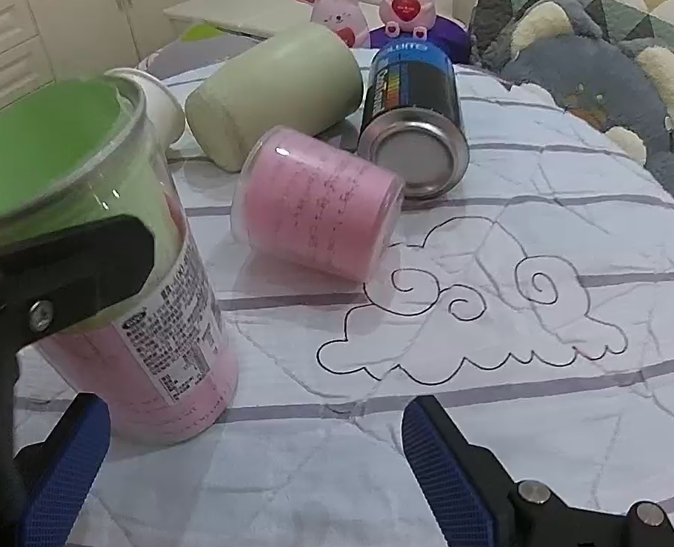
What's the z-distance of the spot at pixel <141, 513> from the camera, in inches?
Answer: 5.9 inches
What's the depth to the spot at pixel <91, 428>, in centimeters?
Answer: 9.2 centimeters
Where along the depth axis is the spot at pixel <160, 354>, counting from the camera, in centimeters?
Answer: 13.1 centimeters
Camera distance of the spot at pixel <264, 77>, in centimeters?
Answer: 26.3 centimeters
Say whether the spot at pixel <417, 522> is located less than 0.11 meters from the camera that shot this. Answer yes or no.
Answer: no
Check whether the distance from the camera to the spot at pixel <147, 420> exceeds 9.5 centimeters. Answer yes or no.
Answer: yes
